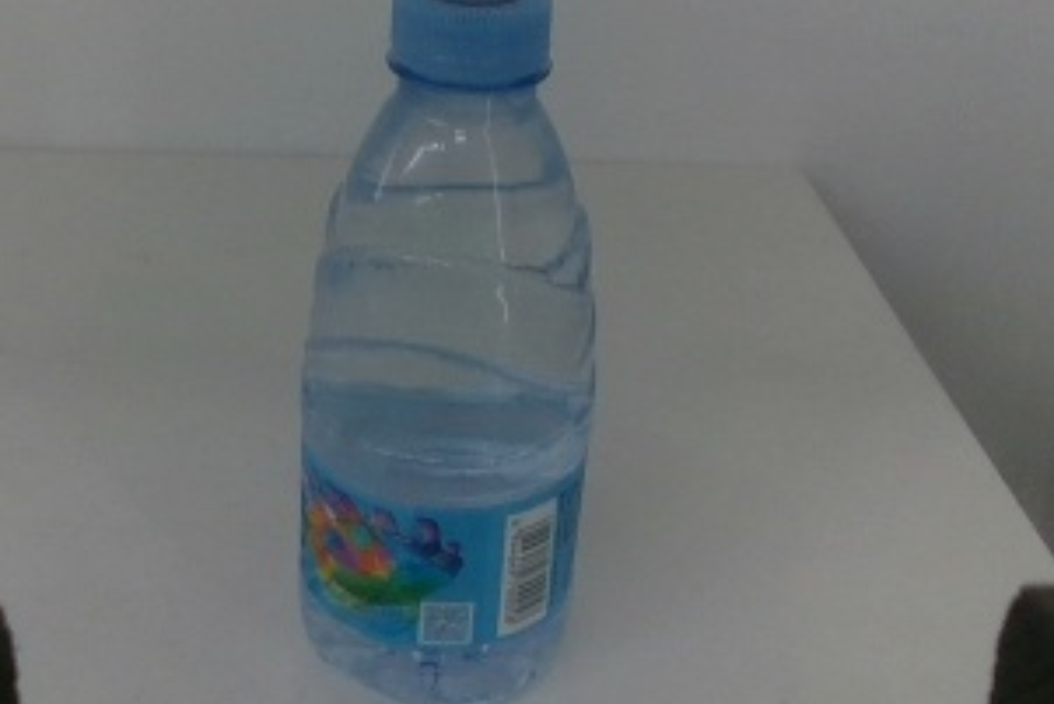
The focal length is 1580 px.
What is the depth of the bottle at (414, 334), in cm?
34.1
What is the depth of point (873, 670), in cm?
39.0
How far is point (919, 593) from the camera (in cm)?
41.8
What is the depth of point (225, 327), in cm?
52.6
